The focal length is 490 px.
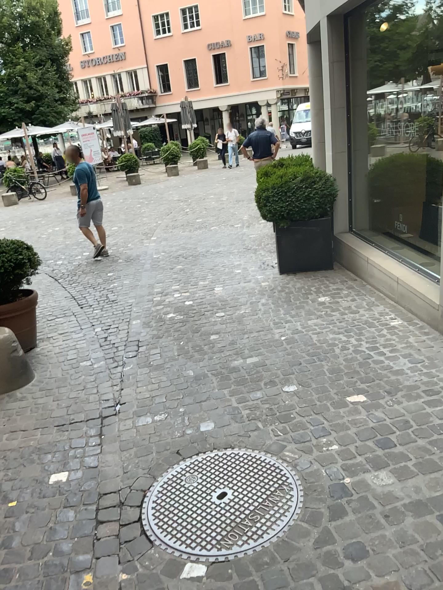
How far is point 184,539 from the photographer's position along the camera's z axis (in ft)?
6.63

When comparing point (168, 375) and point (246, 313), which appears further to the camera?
point (246, 313)

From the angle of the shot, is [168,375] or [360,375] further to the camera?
[168,375]

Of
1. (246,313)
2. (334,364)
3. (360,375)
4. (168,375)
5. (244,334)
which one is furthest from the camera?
(246,313)

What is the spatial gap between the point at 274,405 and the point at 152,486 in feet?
2.94

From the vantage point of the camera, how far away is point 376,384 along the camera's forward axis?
9.76 ft

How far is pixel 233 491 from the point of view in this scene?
7.43 ft

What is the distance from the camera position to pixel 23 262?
403cm

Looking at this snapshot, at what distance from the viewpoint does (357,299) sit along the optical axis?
448cm

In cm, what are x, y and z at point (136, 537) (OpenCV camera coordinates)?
(-36, 106, 208)

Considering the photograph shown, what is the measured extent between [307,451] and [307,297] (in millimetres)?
2379

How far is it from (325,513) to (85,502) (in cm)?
111

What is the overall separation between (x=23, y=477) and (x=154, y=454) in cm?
68

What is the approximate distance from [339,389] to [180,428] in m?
0.99

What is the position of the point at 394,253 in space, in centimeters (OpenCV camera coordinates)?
(164, -33, 461)

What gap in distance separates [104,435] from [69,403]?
549mm

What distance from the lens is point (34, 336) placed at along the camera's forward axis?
4516 millimetres

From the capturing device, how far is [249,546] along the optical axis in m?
1.93

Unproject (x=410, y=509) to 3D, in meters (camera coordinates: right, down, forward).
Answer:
(0.76, 0.89, 1.97)

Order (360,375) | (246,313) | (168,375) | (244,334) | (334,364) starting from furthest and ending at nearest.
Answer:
(246,313) > (244,334) > (168,375) > (334,364) > (360,375)

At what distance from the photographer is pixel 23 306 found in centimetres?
388

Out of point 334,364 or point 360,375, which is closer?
point 360,375

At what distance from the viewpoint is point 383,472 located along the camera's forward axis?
221cm
